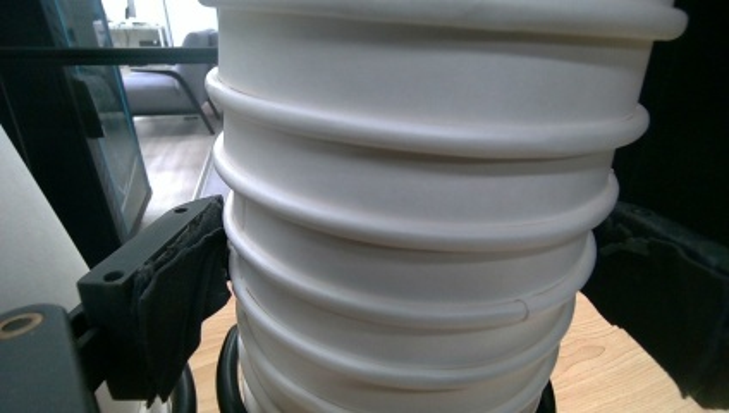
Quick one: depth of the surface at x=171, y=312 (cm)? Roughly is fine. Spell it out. seven centimetres
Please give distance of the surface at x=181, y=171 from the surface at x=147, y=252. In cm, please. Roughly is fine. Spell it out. two hundred fifty-three centimetres
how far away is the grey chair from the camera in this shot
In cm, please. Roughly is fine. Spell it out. two hundred seventy-seven centimetres
